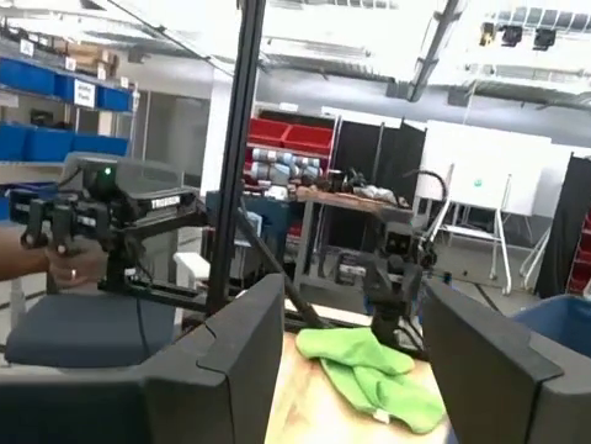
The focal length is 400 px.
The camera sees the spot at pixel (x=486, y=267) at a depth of four hundred seventy-seven centimetres.
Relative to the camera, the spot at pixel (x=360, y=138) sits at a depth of four hundred twenty-six centimetres.
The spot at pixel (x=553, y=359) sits six centimetres from the camera.
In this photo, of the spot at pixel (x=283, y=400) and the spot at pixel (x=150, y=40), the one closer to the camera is the spot at pixel (x=283, y=400).
